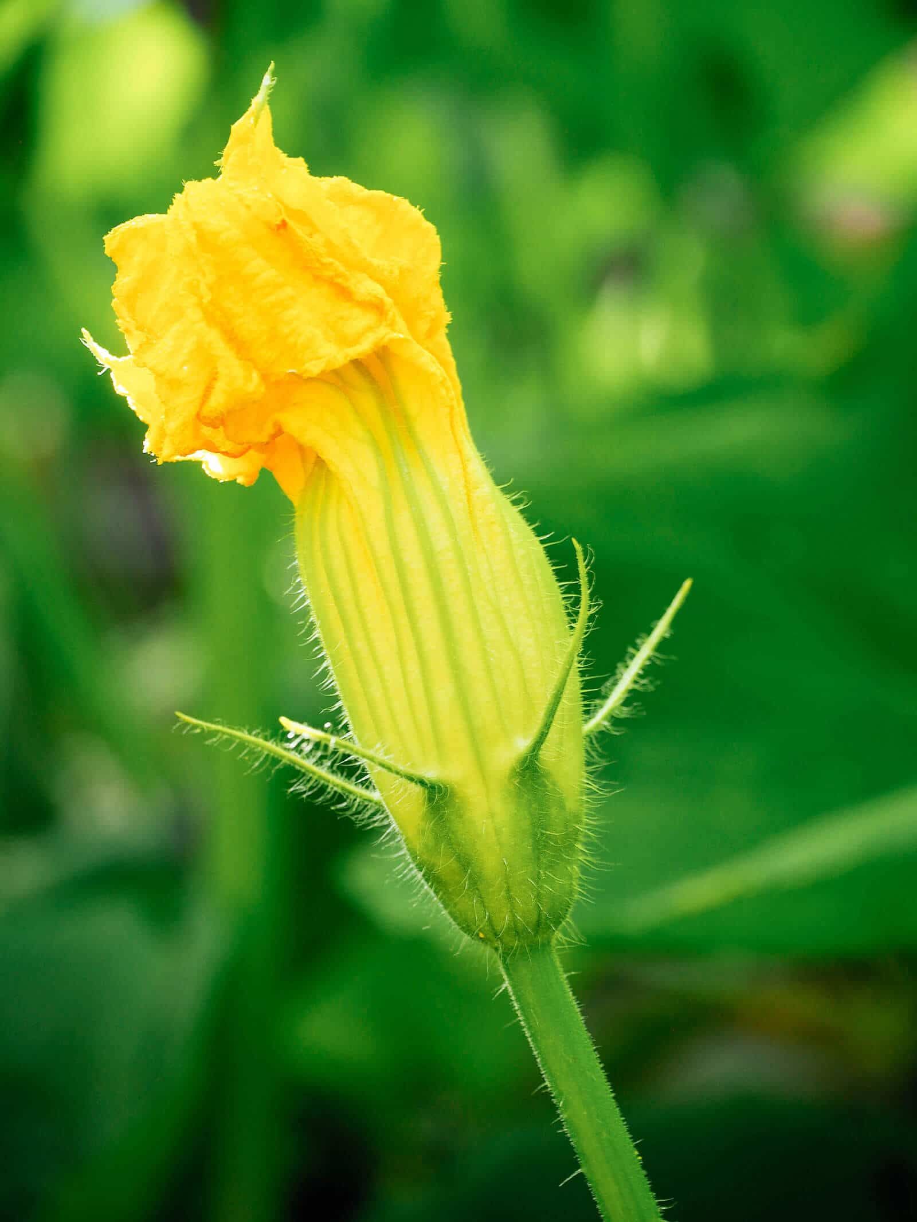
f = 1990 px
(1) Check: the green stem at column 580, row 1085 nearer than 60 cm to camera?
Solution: yes
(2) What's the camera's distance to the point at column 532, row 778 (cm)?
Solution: 23.5 cm
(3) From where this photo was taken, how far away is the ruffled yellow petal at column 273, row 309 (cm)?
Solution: 23.4 cm
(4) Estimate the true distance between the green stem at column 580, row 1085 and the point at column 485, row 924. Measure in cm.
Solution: 2.2 cm
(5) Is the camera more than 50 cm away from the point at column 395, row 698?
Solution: no
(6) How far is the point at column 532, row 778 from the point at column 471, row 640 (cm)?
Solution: 1.8 cm
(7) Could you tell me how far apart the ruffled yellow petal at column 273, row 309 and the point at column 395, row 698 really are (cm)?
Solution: 4.8 cm
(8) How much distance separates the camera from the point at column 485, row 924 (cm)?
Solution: 23.5 cm
